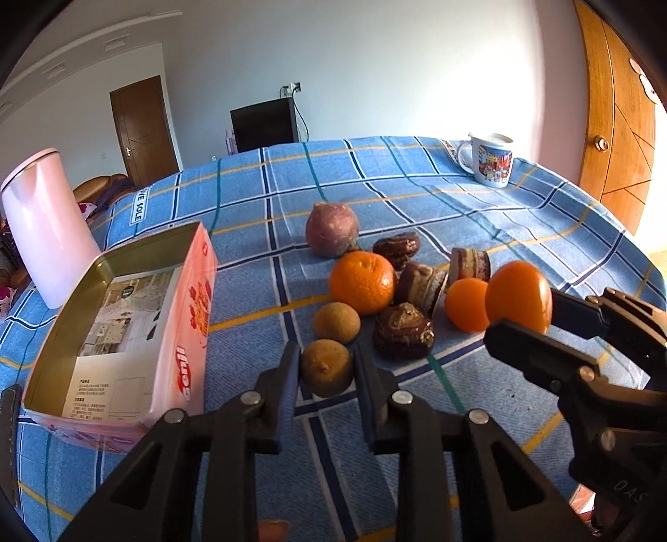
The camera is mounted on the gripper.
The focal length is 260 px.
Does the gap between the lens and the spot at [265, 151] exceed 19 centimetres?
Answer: yes
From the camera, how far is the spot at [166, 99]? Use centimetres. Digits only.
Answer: 263.5
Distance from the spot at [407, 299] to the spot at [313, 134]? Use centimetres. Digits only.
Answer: 170.6
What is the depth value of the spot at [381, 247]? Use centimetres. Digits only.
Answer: 20.2
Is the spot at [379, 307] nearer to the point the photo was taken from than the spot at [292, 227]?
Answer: yes
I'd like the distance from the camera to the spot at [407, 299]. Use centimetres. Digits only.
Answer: 15.7
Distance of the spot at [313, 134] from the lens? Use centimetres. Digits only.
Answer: 151.0
